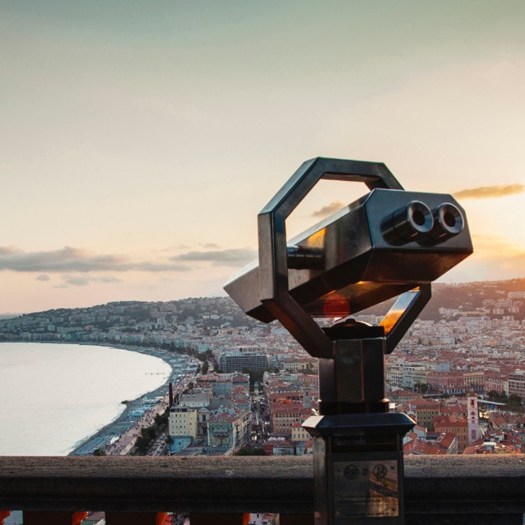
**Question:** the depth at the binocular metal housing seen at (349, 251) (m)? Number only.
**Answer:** 1.54

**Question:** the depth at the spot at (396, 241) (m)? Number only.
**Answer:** 1.53

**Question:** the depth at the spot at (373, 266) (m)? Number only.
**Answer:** 1.54

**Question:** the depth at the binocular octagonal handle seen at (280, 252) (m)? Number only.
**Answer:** 1.55

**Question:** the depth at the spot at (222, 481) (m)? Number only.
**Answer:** 1.71

